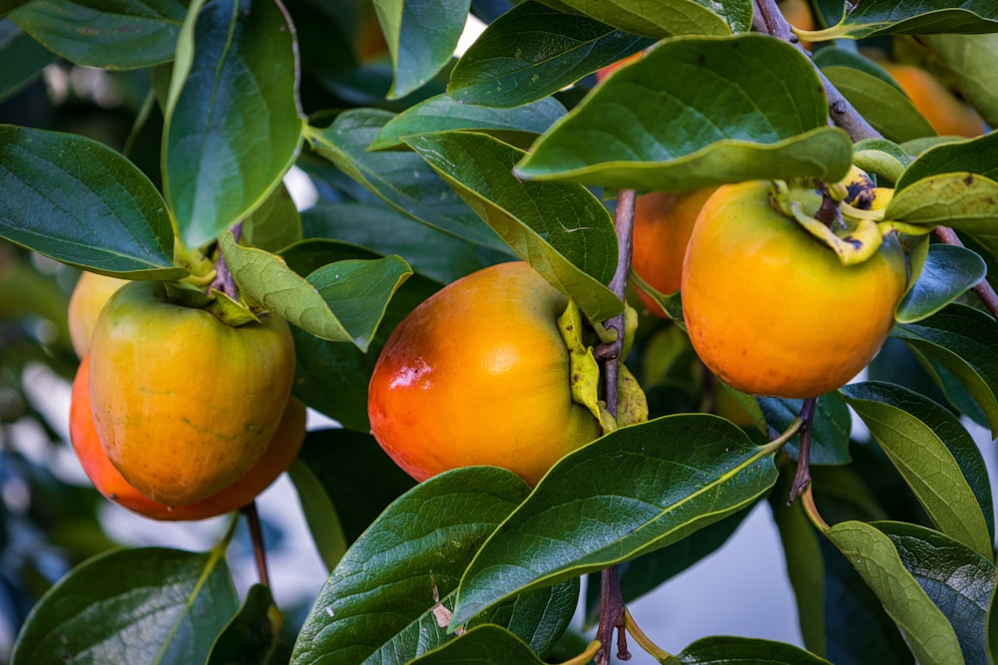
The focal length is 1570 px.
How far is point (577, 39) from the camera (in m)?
0.507
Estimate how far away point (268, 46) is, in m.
0.464
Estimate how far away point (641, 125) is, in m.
0.410
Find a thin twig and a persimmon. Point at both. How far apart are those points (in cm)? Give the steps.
Thin twig: pixel (803, 450), depth ≈ 51.2 cm
Persimmon: pixel (191, 510), depth ≈ 57.1 cm
Offset in the image plane ≈ 21.3 cm
Depth offset = 57.1 - 51.2 = 5.9 cm
Total distance = √(offset in the image plane² + depth offset²) = √(21.3² + 5.9²) = 22.1 cm
